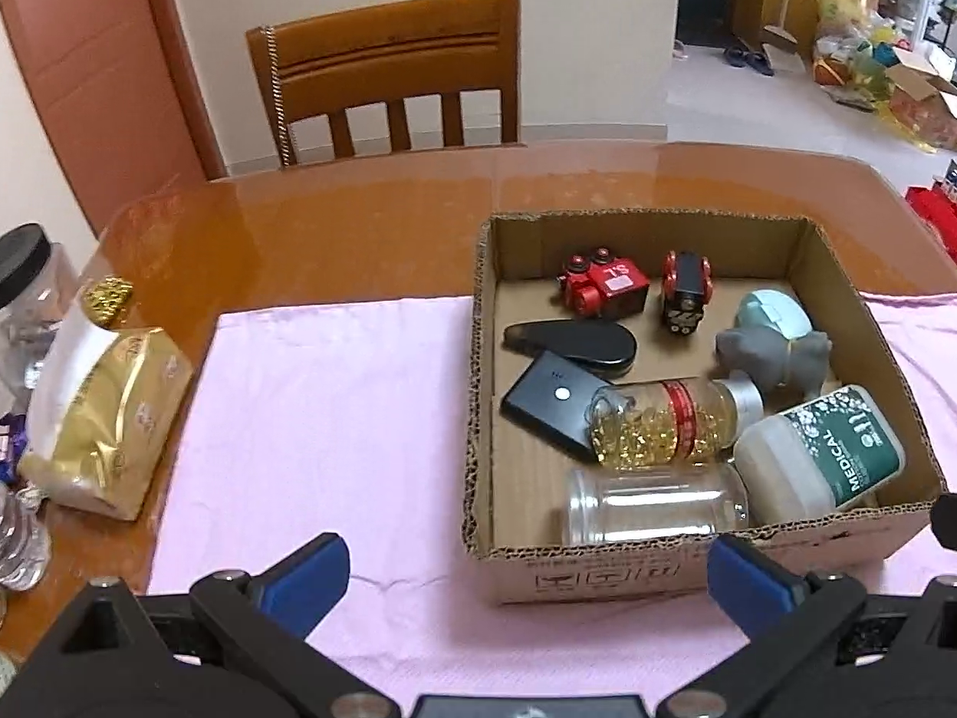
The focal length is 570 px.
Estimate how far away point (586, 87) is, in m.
1.88
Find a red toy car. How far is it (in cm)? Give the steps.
Position in the image: (610, 288)
Opposite edges: (558, 278), (648, 288)
Size in pixels = sqrt((648 - 558)**2 + (288 - 278)**2) = 91 px
True size ~ 6.2 cm
Depth = focal length * true size / size in pixels = 570 * 6.2 / 91 = 38.8 cm
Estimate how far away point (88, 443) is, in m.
0.29
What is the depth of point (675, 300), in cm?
35.7
